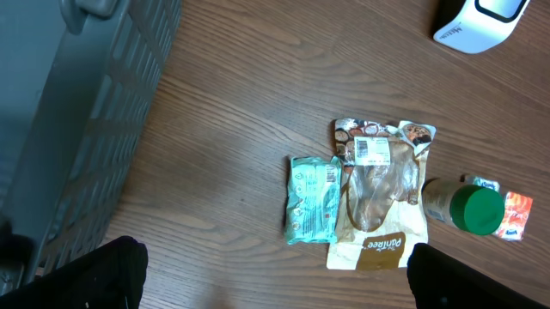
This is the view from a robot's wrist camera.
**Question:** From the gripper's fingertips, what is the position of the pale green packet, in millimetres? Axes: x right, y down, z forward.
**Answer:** 55, -7, 288

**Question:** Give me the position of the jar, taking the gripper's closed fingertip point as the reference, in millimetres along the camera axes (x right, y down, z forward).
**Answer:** 250, 32, 269

